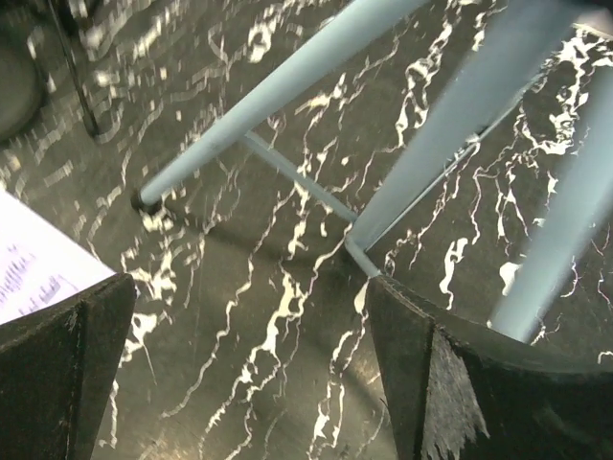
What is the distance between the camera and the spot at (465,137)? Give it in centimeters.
about 17.2 centimeters

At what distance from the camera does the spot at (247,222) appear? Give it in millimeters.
about 347 millimeters

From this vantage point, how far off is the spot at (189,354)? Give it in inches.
about 12.2 inches

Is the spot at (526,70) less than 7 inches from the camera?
yes

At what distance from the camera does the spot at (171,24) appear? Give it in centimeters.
about 39.9 centimeters

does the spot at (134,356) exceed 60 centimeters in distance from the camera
no

